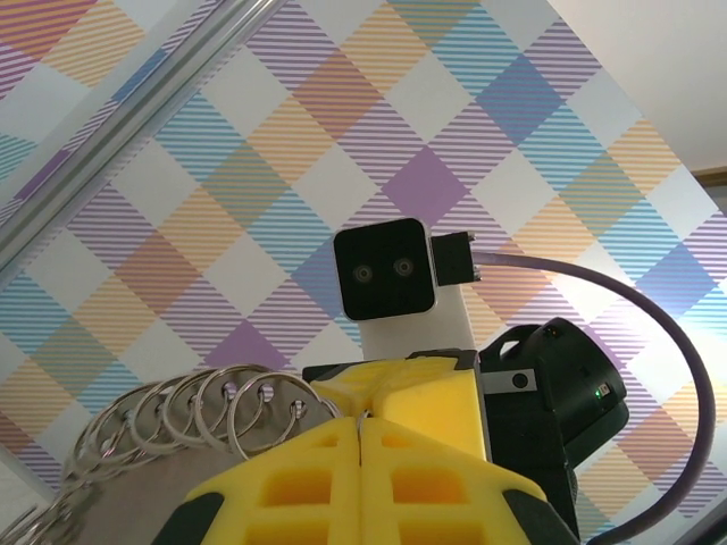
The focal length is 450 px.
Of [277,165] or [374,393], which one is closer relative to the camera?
[374,393]

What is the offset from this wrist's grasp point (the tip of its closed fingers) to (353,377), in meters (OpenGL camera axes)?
(-0.002, 0.003, -0.048)

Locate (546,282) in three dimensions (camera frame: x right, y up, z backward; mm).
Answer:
(273, -12, -640)

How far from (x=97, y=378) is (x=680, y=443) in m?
0.88

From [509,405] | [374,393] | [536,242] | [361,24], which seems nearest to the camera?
[374,393]

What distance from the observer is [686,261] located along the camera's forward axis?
63.7 cm

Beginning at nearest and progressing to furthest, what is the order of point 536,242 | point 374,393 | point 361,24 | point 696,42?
point 374,393, point 361,24, point 536,242, point 696,42

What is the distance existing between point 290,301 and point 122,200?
0.889ft

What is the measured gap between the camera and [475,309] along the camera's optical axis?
2.110 feet

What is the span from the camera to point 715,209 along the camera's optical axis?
0.63 meters

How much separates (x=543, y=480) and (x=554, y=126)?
1.871 feet

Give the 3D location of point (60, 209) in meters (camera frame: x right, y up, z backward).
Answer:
(-0.399, 0.087, -0.594)

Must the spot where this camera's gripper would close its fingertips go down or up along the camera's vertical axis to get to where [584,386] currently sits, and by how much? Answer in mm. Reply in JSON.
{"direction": "down", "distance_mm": 22}

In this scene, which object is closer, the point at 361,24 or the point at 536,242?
the point at 361,24

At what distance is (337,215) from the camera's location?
0.62 m

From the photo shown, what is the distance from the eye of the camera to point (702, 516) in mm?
697

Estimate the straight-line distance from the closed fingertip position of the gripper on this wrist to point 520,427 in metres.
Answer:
0.10

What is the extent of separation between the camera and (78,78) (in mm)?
474

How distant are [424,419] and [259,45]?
0.61 m

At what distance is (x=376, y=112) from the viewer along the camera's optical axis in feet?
1.99

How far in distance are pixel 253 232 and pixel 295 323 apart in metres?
0.14

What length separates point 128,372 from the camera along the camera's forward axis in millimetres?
644

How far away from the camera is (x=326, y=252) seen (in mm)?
630

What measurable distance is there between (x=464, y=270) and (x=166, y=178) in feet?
1.76

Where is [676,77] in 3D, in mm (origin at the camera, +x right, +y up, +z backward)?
(1246, 766, -1722)

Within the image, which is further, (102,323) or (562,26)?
(102,323)

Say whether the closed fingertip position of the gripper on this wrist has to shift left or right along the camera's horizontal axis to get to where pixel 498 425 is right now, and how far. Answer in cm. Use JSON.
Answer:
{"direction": "right", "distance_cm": 5.3}
